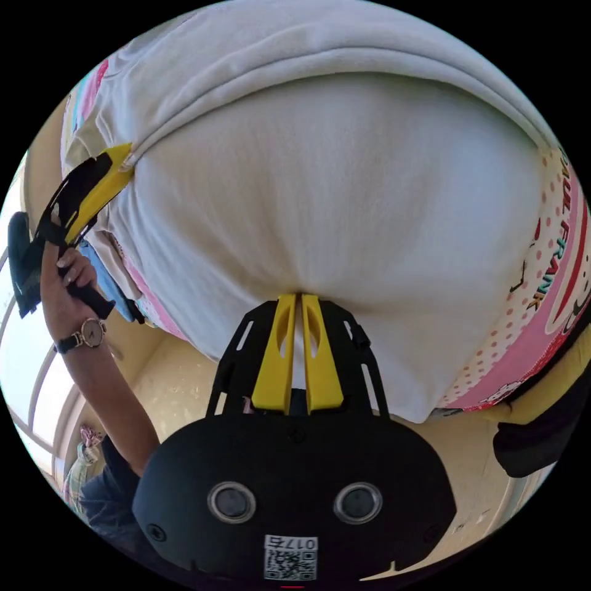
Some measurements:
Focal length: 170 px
1. Need depth of the spot at pixel (277,361) from the camera.
A. 7.3 cm
B. 11.1 cm
A
2. Need depth of the spot at pixel (329,442) from the camera.
A. 12.5 cm
B. 6.0 cm
C. 4.2 cm
D. 8.7 cm
C
3. Need depth of the spot at pixel (287,434) from the camera.
A. 8.1 cm
B. 4.4 cm
B
4. Need depth of the spot at pixel (165,414) from the camera.
A. 90.1 cm
B. 29.0 cm
C. 51.1 cm
D. 158.7 cm
A
5. Need depth of the spot at pixel (241,365) from the camera.
A. 7.2 cm
B. 12.8 cm
A
